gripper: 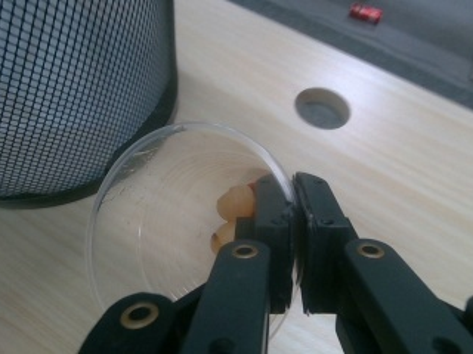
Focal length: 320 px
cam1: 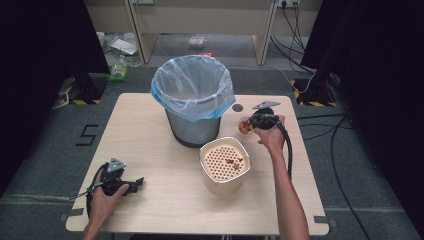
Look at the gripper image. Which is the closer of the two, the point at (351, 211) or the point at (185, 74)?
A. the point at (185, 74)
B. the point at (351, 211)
B

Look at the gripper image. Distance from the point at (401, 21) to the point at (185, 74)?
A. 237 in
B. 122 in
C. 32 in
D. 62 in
D

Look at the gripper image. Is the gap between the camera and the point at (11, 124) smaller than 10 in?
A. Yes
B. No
A

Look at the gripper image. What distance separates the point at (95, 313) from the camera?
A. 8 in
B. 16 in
A

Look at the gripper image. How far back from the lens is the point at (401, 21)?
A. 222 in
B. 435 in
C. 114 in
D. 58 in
D

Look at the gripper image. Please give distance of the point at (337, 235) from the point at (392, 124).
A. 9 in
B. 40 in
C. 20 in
A

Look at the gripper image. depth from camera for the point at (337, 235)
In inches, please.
3 in.

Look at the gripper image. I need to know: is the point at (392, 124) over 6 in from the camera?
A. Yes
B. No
A

